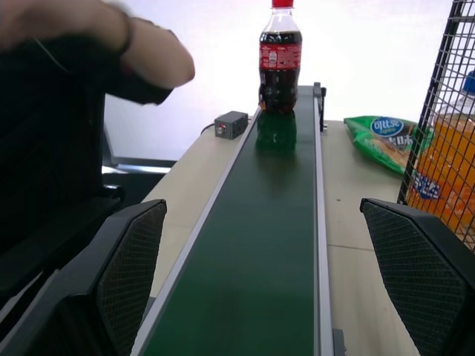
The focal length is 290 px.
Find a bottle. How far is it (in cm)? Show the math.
Location: (280, 37)
Endpoints: (259, 56), (300, 57)
Span in pixels = sqrt((300 - 259)^2 + (57 - 56)^2) = 41 px
Real span: about 5.9 cm
Distance from the camera = focal length * real span / span in pixels = 290 * 5.9 / 41 = 41.7 cm
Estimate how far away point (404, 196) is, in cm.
32.2
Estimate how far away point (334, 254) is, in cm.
28.5
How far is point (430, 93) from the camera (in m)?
0.268
